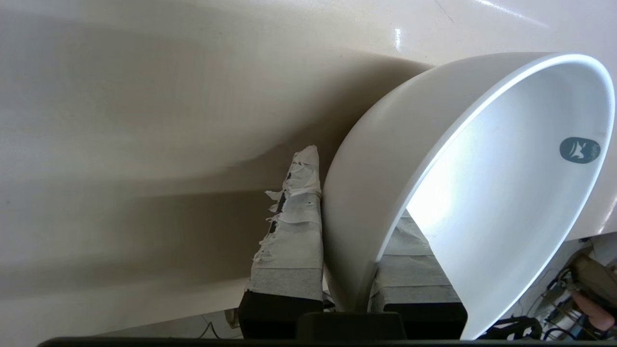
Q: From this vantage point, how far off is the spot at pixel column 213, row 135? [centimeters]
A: 13.4 centimeters or so.
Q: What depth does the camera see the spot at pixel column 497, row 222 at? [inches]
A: 8.0 inches from the camera.
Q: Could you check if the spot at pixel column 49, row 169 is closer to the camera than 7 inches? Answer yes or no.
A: yes
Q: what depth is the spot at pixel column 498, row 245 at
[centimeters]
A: 20.4 centimeters.
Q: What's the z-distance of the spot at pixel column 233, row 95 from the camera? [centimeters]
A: The camera is 12.9 centimeters from the spot at pixel column 233, row 95.
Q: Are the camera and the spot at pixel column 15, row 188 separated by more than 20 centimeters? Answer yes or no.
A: no
